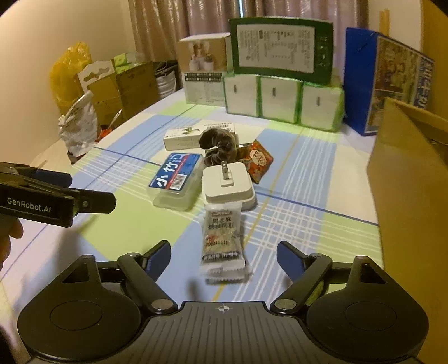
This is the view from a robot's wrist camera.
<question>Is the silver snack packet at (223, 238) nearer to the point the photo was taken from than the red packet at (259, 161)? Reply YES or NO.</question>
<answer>YES</answer>
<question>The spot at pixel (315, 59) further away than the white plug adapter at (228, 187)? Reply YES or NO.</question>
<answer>YES</answer>
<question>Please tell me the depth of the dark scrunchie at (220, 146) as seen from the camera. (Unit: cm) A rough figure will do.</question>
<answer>28 cm</answer>
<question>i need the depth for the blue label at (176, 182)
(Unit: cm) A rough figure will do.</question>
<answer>26 cm</answer>
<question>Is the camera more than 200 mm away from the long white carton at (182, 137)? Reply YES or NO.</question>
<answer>YES</answer>
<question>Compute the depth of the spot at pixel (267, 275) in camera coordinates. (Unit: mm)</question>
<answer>190 mm</answer>
